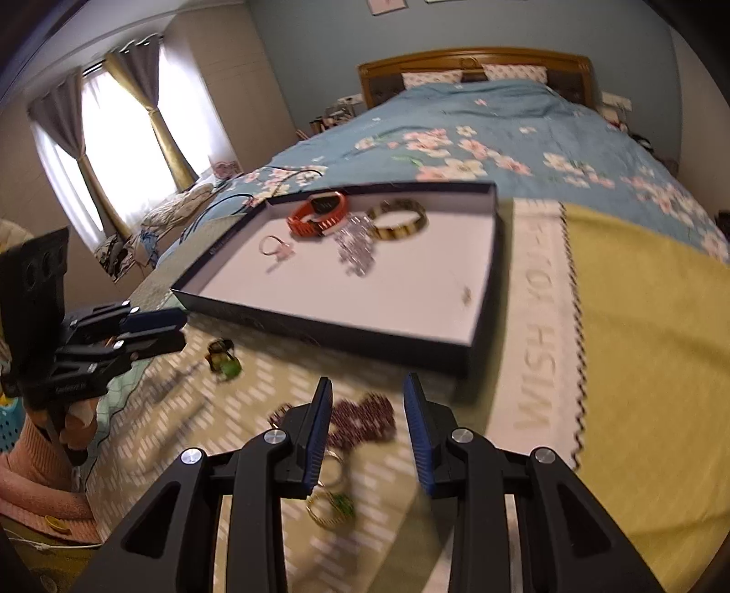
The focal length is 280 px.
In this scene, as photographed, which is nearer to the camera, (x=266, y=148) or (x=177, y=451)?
(x=177, y=451)

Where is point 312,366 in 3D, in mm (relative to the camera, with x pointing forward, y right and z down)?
(176, -35, 32)

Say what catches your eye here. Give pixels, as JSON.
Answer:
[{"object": "dark red bead bracelet", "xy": [361, 418]}]

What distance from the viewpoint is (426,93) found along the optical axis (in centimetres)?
136.6

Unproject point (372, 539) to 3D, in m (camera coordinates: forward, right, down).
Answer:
(0.097, 0.003, 0.102)

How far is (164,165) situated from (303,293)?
8.731 ft

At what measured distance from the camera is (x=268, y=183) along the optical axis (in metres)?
0.894

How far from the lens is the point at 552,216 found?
207 mm

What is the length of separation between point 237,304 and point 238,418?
82 mm

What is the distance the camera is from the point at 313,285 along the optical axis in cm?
23.1

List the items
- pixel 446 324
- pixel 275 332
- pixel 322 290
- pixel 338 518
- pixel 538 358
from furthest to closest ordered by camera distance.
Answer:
1. pixel 322 290
2. pixel 275 332
3. pixel 446 324
4. pixel 538 358
5. pixel 338 518

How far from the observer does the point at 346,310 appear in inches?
7.91

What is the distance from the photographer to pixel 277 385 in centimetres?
17.3

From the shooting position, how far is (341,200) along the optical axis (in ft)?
0.950

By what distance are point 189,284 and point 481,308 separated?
295 mm

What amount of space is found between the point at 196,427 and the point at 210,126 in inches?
107.71

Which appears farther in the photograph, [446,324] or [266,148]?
[266,148]

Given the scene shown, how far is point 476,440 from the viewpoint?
2.98 inches
